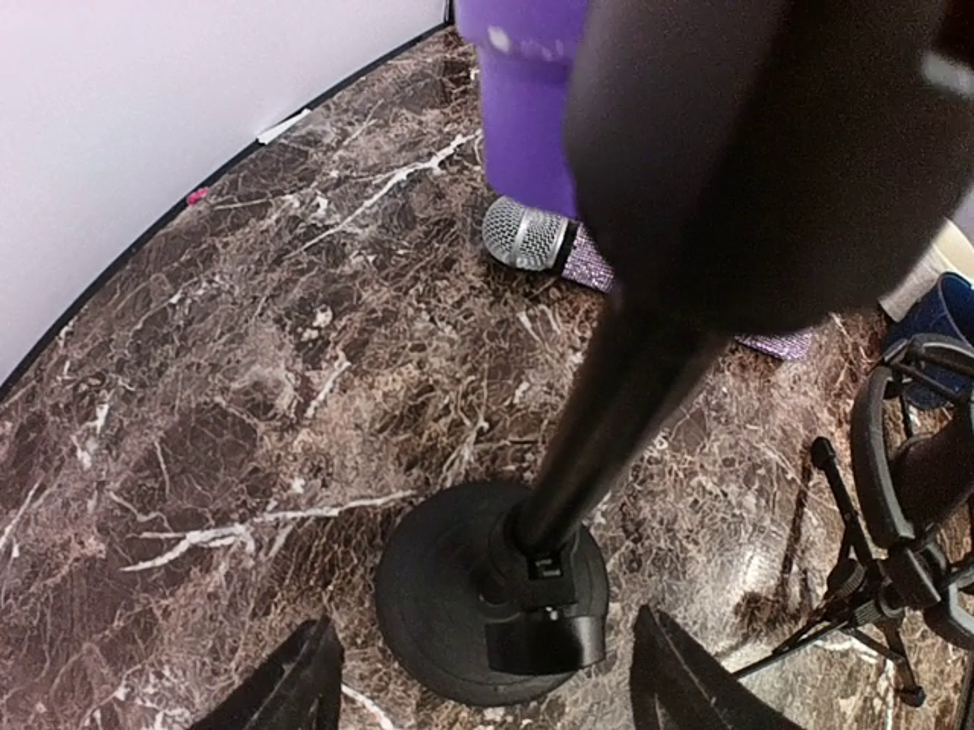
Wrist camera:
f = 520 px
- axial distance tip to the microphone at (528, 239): 259 millimeters
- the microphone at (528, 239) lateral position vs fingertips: right: 30 millimeters
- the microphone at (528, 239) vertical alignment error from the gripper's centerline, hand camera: up: 31 millimeters
